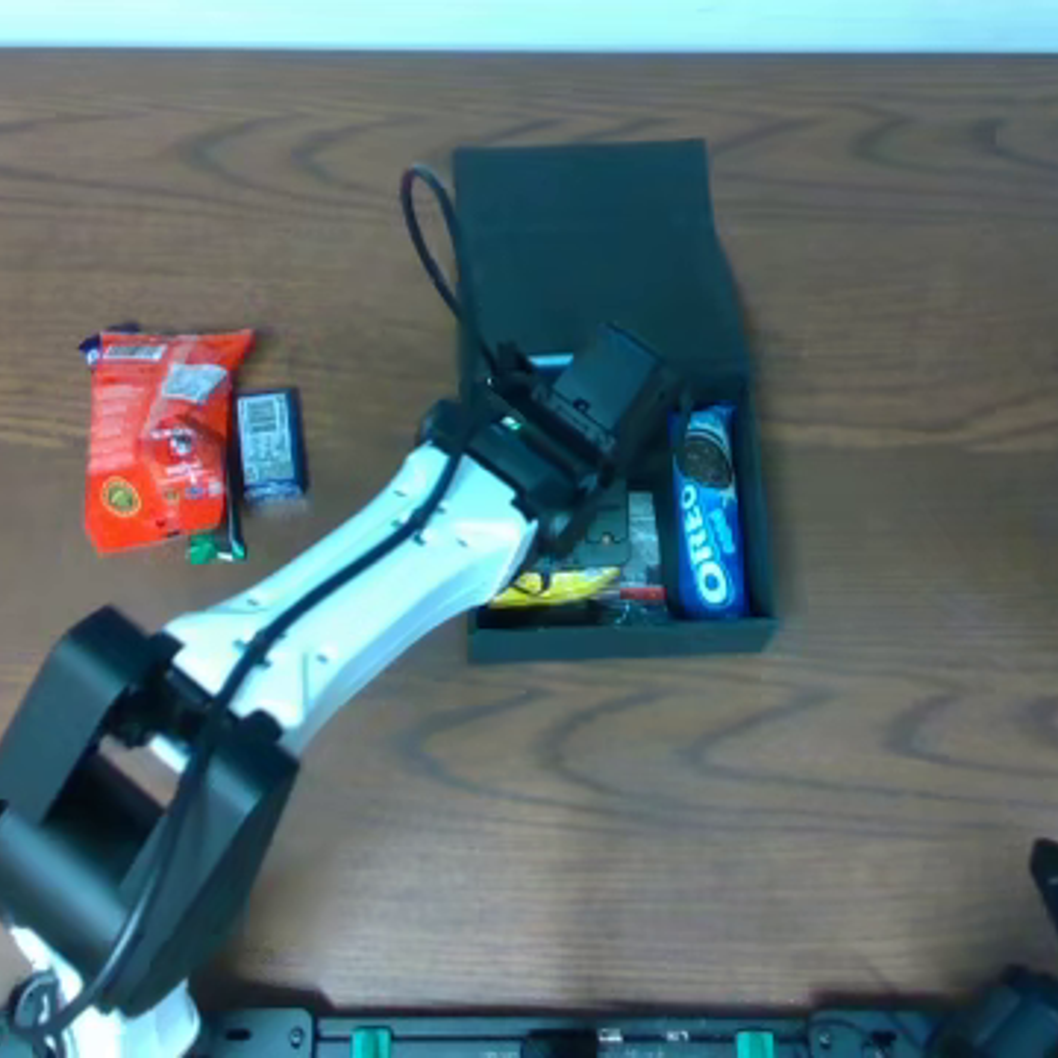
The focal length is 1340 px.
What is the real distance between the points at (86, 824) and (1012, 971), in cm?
49.8
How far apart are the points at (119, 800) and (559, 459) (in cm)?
24.2
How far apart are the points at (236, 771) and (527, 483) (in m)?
0.205
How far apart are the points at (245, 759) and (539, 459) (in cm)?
21.8
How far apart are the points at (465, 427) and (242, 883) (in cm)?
22.3
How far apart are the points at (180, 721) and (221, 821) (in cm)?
5.2
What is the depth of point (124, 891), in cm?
45.0
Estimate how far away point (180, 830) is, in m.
0.441
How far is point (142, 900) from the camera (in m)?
0.448
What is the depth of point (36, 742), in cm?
45.6
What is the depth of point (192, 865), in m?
0.440
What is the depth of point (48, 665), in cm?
45.1
